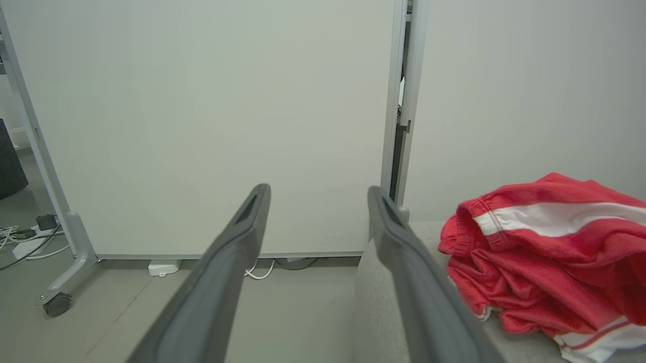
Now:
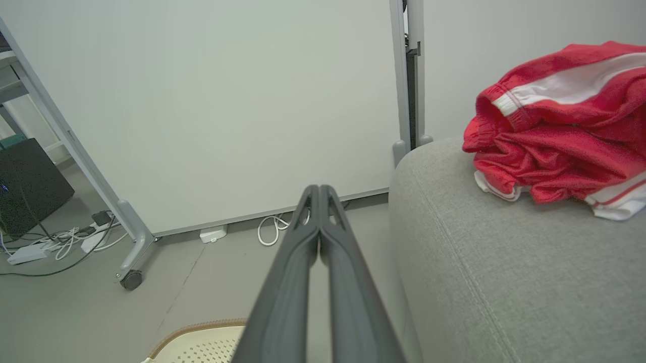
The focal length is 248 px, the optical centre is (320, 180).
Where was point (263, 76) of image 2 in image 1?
[255, 120]
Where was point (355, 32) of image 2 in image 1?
[352, 99]
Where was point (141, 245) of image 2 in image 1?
[80, 265]
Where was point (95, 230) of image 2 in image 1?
[35, 234]
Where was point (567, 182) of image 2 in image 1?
[537, 318]
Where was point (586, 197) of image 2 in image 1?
[555, 337]
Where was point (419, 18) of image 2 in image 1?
[412, 100]
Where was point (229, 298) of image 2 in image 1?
hidden
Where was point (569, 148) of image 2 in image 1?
[544, 285]
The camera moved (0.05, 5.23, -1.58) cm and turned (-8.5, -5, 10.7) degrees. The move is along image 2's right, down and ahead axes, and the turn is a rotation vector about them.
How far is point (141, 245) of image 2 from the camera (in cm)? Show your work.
In image 1: (80, 265)
Lens distortion: too large to triangulate
Depth ≈ 88.4 cm
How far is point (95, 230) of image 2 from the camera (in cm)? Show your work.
In image 1: (35, 234)
Lens distortion: too large to triangulate
Depth ≈ 119.5 cm
